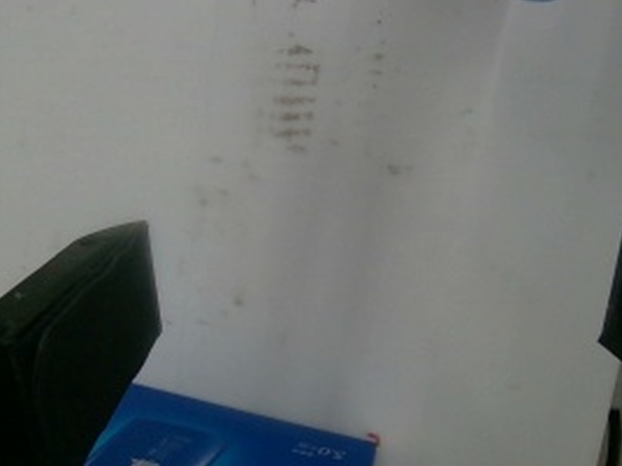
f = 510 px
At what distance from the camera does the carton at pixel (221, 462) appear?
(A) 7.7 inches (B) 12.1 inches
B

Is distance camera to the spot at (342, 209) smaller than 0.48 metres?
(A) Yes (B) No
A

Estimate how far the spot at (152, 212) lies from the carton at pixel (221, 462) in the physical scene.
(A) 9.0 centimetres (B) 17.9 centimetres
B

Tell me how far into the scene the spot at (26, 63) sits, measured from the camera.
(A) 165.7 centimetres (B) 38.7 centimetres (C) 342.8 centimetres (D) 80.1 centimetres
B

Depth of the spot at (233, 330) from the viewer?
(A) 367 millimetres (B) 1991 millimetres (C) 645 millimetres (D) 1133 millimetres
A

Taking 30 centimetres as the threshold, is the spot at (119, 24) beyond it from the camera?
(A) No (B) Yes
B

